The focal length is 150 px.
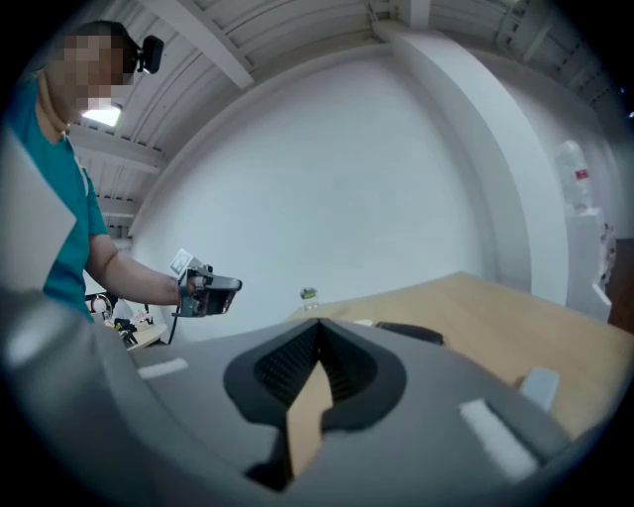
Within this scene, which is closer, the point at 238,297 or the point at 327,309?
the point at 327,309

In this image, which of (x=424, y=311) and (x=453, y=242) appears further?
(x=453, y=242)

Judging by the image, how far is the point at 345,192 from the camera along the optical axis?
2.583 feet

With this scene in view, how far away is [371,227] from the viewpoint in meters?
0.754

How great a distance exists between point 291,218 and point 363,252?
0.455 m

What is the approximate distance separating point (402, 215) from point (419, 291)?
388 mm

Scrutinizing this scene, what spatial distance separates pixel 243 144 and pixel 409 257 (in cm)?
141.1

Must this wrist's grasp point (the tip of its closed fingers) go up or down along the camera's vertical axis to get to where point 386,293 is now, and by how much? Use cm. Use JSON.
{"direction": "down", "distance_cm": 16.7}

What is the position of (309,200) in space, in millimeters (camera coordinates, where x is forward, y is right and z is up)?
(843, -48, 289)

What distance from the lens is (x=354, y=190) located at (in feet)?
2.537

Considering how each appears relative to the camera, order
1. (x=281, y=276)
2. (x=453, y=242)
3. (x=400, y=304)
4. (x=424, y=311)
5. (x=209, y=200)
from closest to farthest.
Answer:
1. (x=424, y=311)
2. (x=400, y=304)
3. (x=453, y=242)
4. (x=281, y=276)
5. (x=209, y=200)

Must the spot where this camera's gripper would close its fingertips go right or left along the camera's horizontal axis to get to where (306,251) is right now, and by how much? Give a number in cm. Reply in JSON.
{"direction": "left", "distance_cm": 5.8}

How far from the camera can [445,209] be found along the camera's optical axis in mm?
640

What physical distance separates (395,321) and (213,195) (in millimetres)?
1477

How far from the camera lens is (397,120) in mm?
683

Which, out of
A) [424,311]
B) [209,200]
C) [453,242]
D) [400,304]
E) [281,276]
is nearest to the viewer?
[424,311]

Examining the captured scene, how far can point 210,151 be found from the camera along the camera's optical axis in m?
1.086

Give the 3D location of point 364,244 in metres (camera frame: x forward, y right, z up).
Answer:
(0.767, 0.243, 0.032)

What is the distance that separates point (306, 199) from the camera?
33.37 inches

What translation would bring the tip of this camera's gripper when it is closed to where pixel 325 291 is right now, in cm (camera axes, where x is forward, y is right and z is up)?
(72.6, 5.0, -18.3)

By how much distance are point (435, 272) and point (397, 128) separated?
0.863 meters

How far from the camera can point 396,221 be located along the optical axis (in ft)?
2.358

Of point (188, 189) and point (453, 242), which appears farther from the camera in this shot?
point (188, 189)

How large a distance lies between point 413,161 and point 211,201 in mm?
1490

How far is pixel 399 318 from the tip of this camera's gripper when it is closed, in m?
0.460

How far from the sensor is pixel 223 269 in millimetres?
1065

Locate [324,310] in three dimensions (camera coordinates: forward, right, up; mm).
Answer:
(715, 33, -301)
